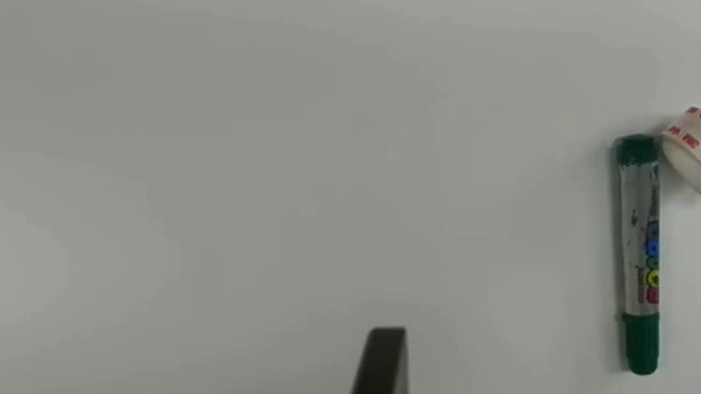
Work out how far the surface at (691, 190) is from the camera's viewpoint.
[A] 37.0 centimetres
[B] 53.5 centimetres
A
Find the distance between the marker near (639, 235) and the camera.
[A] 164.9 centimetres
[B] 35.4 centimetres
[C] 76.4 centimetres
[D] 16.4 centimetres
B
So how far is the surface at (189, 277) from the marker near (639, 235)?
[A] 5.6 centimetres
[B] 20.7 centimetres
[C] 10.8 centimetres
B
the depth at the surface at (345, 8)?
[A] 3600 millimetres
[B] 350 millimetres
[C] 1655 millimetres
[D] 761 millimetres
B
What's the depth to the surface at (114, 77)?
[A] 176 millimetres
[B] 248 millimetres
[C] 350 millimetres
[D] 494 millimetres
C
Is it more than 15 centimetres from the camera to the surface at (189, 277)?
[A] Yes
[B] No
A
